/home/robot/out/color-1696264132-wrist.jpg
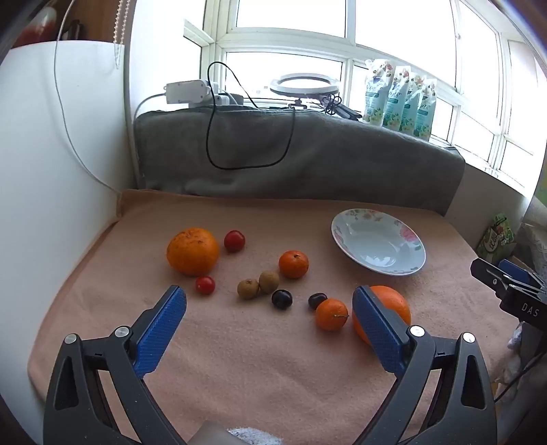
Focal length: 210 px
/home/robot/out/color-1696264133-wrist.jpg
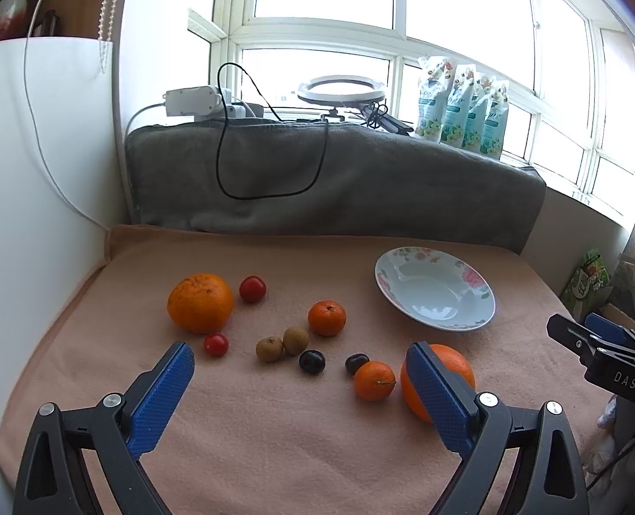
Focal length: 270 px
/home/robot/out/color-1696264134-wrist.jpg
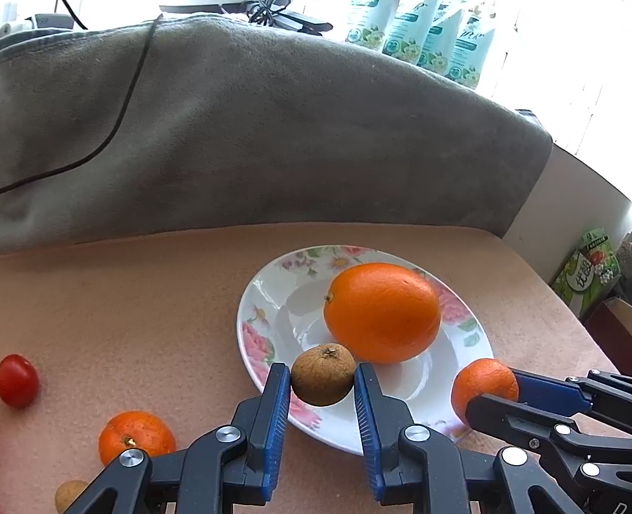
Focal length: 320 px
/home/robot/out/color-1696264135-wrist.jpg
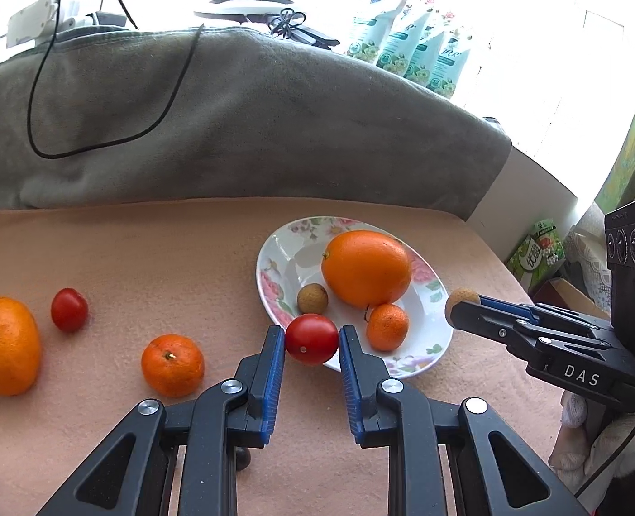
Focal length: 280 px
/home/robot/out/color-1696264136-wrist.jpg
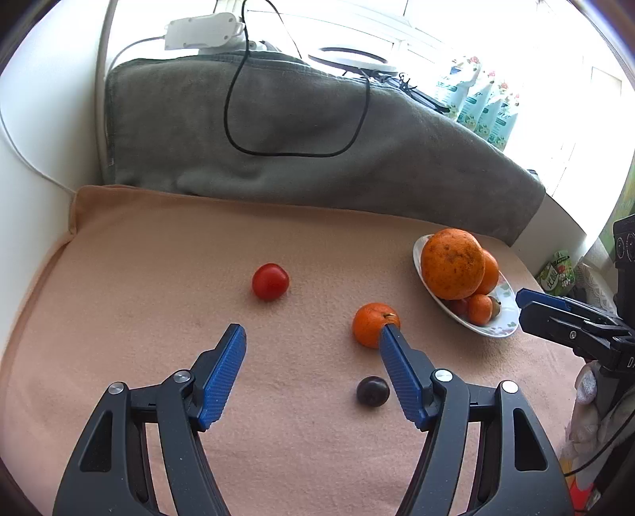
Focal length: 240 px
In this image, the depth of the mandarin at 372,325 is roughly 186 millimeters.
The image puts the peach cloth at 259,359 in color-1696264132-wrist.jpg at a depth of 182 millimeters.
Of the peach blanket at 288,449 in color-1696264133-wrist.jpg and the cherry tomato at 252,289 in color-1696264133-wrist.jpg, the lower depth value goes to the peach blanket.
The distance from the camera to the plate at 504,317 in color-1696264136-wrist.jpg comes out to 237 millimeters.
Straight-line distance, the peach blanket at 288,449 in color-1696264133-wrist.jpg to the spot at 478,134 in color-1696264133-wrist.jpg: 713 millimeters.
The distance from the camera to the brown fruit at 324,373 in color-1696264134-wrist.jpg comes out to 112 millimeters.
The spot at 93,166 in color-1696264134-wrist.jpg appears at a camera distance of 194 millimeters.
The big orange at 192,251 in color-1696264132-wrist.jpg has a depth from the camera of 252 millimeters.
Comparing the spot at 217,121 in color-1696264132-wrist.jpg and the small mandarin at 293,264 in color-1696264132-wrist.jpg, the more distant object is the spot at 217,121 in color-1696264132-wrist.jpg.
